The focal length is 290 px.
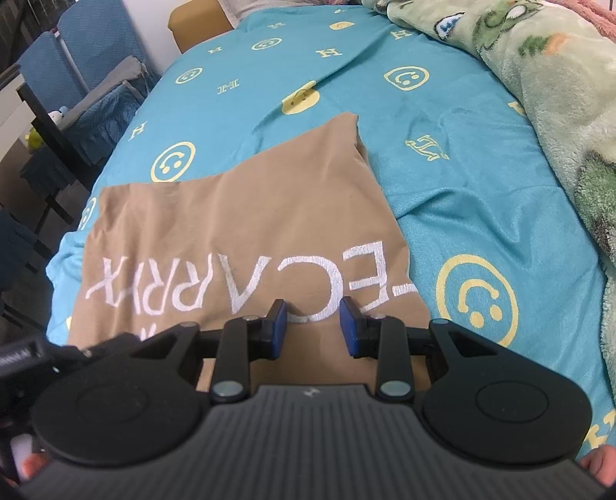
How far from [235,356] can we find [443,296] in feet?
0.492

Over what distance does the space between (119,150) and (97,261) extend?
1.259 ft

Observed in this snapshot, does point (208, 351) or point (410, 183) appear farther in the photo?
point (410, 183)

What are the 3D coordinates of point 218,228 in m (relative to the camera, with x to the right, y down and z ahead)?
(-0.062, -0.007, 0.181)

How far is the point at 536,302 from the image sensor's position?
0.545 feet

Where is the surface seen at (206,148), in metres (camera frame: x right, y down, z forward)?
(-0.137, -0.116, 0.337)

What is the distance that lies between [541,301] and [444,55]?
1.450 ft

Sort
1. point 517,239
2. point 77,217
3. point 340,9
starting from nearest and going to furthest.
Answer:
point 517,239
point 340,9
point 77,217

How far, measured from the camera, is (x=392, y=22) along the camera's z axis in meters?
0.528

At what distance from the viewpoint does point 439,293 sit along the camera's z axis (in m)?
0.176

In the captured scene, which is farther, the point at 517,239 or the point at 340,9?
the point at 340,9

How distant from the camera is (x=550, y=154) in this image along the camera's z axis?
0.682 ft

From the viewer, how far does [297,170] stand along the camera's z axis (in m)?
0.194

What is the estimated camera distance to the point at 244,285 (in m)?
0.155

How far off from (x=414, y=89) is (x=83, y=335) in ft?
1.562

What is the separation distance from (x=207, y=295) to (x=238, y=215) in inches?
2.32

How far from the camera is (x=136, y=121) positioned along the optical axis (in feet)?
1.640

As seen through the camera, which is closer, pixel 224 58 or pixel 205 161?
pixel 205 161

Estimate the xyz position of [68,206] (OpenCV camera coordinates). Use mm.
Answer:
(-1351, -181, 1143)

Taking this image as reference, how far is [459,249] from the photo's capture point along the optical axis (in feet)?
0.639

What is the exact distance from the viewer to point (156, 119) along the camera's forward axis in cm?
45.6

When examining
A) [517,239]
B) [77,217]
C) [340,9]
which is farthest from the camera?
[77,217]

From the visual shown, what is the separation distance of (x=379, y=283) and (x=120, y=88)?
1.081 meters
